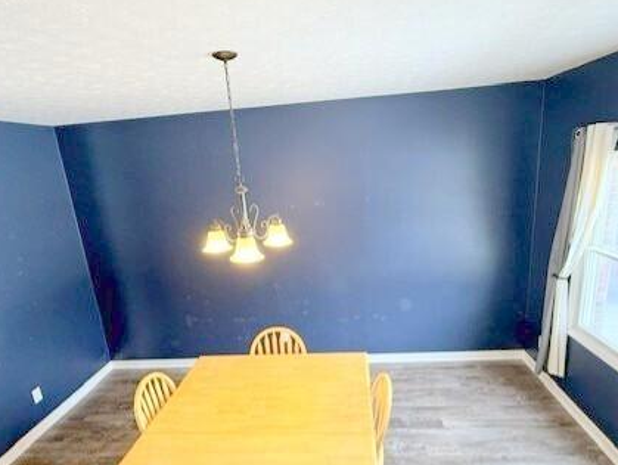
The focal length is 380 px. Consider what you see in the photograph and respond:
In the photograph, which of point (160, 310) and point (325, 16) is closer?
point (325, 16)

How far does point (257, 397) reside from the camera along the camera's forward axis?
2211 millimetres

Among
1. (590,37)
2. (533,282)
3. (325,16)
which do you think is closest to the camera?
(325,16)

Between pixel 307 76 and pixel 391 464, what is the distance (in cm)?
267

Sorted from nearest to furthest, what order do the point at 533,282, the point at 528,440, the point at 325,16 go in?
1. the point at 325,16
2. the point at 528,440
3. the point at 533,282

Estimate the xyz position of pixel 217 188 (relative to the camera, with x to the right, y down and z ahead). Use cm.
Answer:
(-88, -41, 378)

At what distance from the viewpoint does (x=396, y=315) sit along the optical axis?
12.5 ft

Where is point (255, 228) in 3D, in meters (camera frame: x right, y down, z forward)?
(-0.52, -0.02, 3.81)

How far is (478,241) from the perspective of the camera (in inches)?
142

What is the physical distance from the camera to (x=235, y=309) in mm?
3986

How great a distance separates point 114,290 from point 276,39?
334 cm

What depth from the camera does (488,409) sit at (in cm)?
303

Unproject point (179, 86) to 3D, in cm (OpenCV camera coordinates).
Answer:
(-83, -92, 257)

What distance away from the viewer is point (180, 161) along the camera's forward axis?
378cm

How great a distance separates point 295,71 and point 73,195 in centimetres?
283

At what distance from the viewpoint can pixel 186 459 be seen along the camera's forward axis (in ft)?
5.73

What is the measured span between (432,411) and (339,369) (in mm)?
1189

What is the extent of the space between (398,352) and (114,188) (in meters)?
3.31

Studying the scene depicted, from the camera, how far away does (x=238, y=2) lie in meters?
1.39

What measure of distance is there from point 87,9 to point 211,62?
2.55 ft

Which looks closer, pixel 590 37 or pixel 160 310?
pixel 590 37

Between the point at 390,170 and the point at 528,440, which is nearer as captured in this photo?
the point at 528,440

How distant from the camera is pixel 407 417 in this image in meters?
3.01
